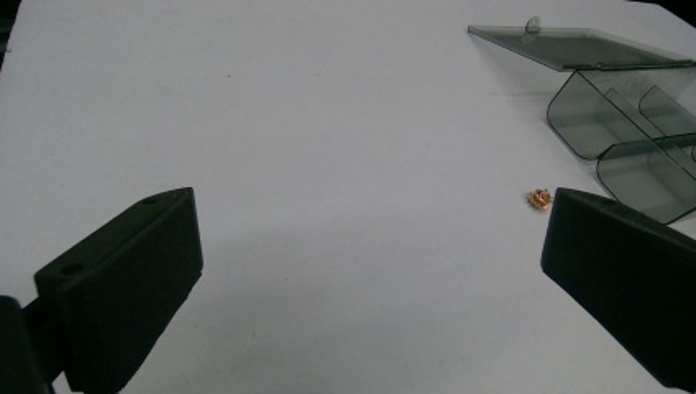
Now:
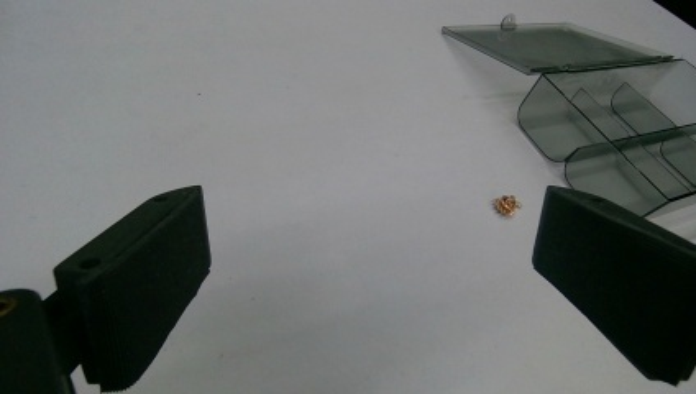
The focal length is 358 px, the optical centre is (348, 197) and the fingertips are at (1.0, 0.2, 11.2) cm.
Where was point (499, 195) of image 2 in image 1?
[532, 189]
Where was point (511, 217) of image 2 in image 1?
[544, 210]
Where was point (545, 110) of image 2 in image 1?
[574, 110]
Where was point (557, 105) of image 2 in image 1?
[586, 106]
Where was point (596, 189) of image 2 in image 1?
[629, 189]
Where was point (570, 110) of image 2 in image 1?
[599, 111]
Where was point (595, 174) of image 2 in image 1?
[626, 174]
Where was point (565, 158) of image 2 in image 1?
[597, 156]
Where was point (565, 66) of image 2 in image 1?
[598, 64]
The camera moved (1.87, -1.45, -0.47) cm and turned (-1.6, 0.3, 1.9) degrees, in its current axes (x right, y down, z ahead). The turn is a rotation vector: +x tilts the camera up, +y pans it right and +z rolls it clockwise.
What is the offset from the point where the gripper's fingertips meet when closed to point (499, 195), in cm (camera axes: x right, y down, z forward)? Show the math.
In image 1: (532, 189)
Lens distortion: small
With the camera's turn undone = (532, 189) rotated by (1.6, -0.3, -1.9) degrees = (529, 173)
Disparity in x = 529 - 499 = 30 px
Pixels from centre = 529 - 348 = 181 px
Depth = (focal length · move right - pixels from centre · move ahead) / disparity = (358 · 1.87 - 181 · (-0.47)) / 30 = (669.46 - (-85.07)) / 30 = 754.53 / 30 = 25.2 cm
Right of the camera = (x - centre x) · depth / focal length = (499 - 348) · 25.2 / 358 = 10.6 cm
Down from the camera = (y - centre y) · depth / focal length = (195 - 197) · 25.2 / 358 = -0.1 cm
Offset = (right, down, depth) - fingertips = (10.6, -0.1, 25.2) - (1.0, 0.2, 11.2) = (9.6, -0.3, 14.0) cm
Between the fingers? no
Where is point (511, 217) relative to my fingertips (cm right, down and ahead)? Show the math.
In image 1: (544, 210)
Lens distortion: small
With the camera's turn undone = (544, 210) rotated by (1.6, -0.3, -1.9) degrees = (542, 194)
Disparity in x = 542 - 511 = 31 px
Pixels from centre = 542 - 348 = 194 px
Depth = (focal length · move right - pixels from centre · move ahead) / disparity = (358 · 1.87 - 194 · (-0.47)) / 31 = (669.46 - (-91.18)) / 31 = 760.64 / 31 = 24.5 cm
Right of the camera = (x - centre x) · depth / focal length = (511 - 348) · 24.5 / 358 = 11.2 cm
Down from the camera = (y - centre y) · depth / focal length = (217 - 197) · 24.5 / 358 = 1.4 cm
Offset = (right, down, depth) - fingertips = (11.2, 1.4, 24.5) - (1.0, 0.2, 11.2) = (10.2, 1.2, 13.3) cm
Between the fingers? no
